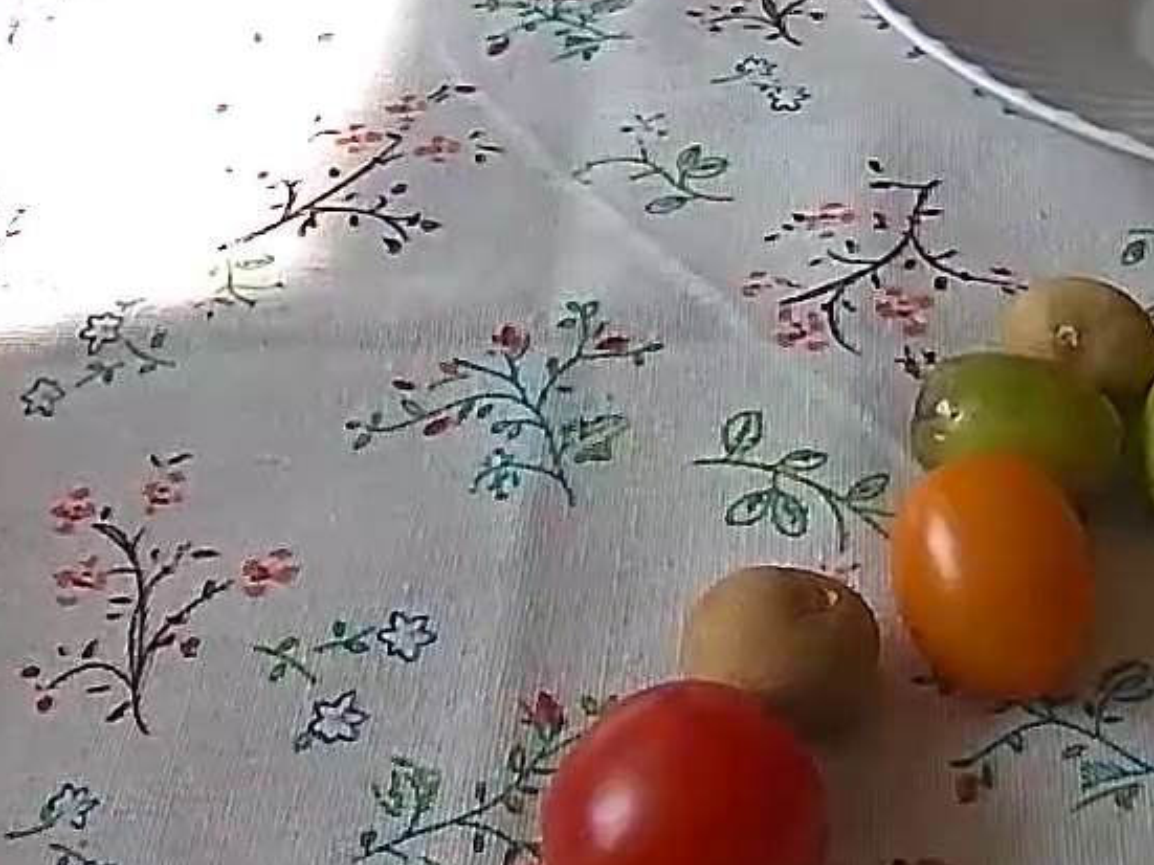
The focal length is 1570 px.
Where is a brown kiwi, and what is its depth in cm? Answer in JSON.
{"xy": [782, 650], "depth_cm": 22.1}
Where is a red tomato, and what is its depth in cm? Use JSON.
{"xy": [688, 811], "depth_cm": 19.7}
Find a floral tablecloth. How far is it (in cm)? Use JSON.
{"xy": [327, 287], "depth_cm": 30.1}
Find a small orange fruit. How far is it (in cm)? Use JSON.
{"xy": [991, 577], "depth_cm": 22.5}
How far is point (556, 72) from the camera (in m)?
0.345
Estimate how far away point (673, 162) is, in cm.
32.2
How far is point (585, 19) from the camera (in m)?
0.357
